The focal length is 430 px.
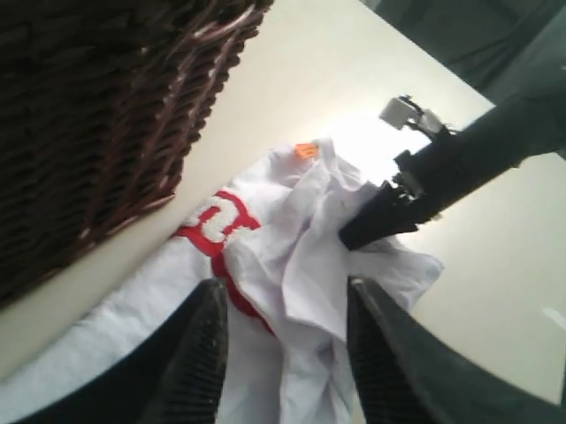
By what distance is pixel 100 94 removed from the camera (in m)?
0.198

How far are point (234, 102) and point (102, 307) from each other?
0.989 ft

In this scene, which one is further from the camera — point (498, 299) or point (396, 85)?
point (396, 85)

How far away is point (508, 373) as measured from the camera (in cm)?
44.0

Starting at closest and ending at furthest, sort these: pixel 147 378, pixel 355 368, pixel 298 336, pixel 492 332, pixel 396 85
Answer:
pixel 147 378 < pixel 355 368 < pixel 298 336 < pixel 492 332 < pixel 396 85

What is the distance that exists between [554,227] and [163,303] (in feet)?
1.905

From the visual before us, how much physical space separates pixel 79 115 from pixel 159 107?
5.6cm

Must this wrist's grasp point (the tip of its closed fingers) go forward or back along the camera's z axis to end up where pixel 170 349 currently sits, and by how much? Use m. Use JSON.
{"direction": "back", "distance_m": 0.039}

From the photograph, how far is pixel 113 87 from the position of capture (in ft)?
0.659

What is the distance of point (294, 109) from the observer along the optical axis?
21.92 inches

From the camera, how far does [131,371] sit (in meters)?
0.074

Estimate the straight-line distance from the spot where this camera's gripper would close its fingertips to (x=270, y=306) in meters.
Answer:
0.215

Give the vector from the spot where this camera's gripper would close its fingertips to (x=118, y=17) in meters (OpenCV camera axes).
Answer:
(-0.065, -0.100, 0.052)

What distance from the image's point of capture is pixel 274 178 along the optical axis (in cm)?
42.8

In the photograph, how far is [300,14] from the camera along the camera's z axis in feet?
2.348

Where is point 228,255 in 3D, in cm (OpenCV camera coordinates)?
(-4.1, 4.9, 33.6)

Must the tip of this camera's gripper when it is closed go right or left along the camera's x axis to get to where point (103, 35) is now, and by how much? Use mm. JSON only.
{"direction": "left", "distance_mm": 72}

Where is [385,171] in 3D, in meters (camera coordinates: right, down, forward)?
(0.132, -0.026, 0.552)

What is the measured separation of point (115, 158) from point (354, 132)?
0.379 meters

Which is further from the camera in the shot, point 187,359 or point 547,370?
point 547,370

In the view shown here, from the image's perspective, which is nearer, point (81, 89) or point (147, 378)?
point (147, 378)

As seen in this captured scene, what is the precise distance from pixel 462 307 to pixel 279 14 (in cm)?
50.0

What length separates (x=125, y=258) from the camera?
0.349m

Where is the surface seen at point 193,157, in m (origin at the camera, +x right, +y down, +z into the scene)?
(-0.089, -0.035, 0.441)

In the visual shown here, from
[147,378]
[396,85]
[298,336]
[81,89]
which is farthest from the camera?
[396,85]

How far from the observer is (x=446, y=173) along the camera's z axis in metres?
0.329

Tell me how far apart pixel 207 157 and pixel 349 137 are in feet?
0.677
